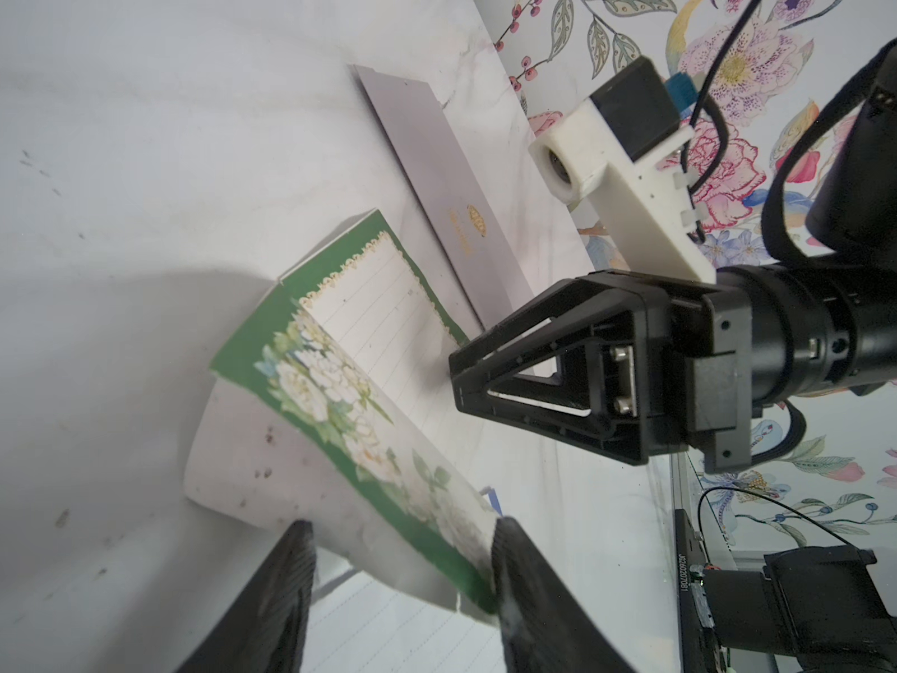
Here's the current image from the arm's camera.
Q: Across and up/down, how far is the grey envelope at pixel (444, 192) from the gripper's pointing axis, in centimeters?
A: right: 2.7 cm; up: 4.8 cm
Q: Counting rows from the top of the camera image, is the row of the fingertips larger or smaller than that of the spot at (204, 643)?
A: smaller
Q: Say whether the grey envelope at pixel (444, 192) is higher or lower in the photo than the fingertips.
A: higher
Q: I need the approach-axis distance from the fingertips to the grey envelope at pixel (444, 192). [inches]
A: 8.5 in
